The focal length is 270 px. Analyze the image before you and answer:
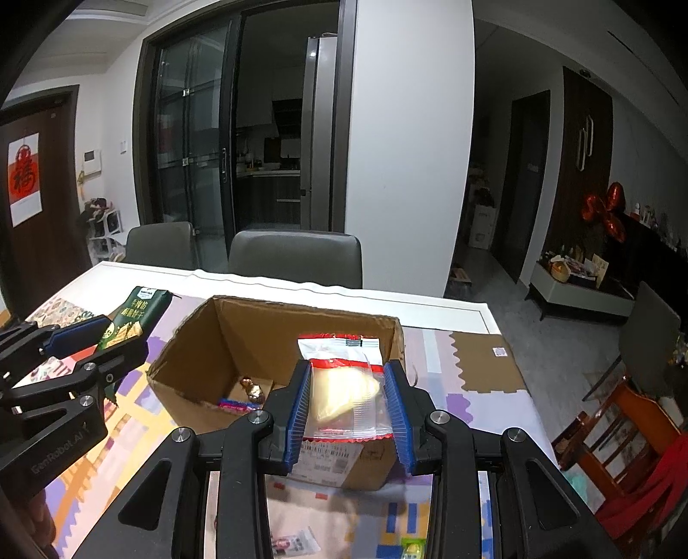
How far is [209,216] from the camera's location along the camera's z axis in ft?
5.176

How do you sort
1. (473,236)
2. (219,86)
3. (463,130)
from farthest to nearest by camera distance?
(473,236) > (219,86) > (463,130)

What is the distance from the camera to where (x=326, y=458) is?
0.632 ft

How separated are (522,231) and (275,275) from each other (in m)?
2.726

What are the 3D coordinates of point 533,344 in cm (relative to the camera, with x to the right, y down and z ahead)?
(136.8, 35.6, 159.1)

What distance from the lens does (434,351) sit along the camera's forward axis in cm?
46.7

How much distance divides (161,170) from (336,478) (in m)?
2.104

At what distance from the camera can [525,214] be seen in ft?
7.484

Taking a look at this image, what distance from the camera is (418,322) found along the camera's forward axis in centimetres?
54.8

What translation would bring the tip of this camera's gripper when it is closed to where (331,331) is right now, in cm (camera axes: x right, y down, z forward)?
(-2.0, 0.5, 17.4)

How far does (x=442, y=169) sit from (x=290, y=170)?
2.499 meters

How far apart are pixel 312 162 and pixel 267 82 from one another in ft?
8.151

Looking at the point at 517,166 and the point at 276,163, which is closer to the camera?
the point at 517,166

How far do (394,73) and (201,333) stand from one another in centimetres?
132.8

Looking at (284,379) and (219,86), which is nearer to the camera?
(284,379)

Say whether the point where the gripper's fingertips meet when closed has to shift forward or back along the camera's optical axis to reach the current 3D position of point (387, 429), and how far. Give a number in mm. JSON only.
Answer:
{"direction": "back", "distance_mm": 24}

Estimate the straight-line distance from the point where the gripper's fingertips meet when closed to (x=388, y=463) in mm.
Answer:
125

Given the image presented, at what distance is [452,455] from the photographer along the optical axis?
0.058 metres

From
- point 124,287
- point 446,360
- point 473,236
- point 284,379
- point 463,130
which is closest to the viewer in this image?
point 284,379

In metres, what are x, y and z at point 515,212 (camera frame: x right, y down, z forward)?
(1.943, -0.975, 2.530)

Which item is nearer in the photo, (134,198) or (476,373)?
(476,373)

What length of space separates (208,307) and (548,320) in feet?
8.152

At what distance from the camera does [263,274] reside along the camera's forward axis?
697mm

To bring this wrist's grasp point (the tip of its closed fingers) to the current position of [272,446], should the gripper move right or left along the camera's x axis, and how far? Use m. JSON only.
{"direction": "left", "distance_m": 0.023}

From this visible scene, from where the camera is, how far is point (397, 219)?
4.266ft

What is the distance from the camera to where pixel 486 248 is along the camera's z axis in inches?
125.76

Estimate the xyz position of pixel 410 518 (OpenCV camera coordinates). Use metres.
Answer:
(0.070, 0.249, 0.212)
